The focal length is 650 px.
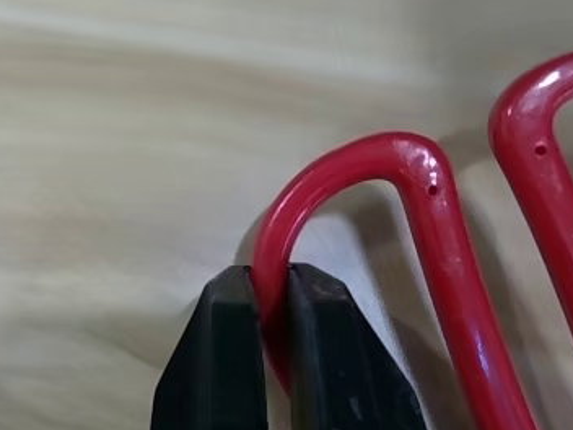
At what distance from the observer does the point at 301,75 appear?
151 millimetres

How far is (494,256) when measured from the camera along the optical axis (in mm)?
144

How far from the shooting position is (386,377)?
0.299ft

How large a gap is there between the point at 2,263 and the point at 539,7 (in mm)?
139

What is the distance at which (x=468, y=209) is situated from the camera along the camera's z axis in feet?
0.480

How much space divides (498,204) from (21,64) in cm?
11.2

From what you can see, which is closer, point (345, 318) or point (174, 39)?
point (345, 318)

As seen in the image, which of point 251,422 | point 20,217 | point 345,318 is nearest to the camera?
point 251,422

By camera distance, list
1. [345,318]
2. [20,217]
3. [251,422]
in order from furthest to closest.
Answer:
[20,217] > [345,318] > [251,422]

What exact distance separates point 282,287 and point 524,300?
0.185 feet

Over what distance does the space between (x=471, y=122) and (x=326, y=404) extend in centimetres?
9.0

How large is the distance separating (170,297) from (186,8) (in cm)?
6.9

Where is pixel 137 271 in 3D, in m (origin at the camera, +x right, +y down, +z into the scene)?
(-0.032, 0.012, 0.133)

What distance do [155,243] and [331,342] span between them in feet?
0.177

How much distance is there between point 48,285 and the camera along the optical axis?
13.0 centimetres

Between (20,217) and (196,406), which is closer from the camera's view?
(196,406)

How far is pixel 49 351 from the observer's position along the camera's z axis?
0.126 metres

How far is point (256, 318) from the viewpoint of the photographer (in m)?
0.103

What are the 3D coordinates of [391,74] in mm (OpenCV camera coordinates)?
(24, -33, 153)

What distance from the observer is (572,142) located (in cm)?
15.4

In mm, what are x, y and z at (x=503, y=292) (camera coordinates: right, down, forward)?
(46, 17, 142)

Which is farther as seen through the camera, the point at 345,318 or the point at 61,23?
the point at 61,23

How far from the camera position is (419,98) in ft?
0.500
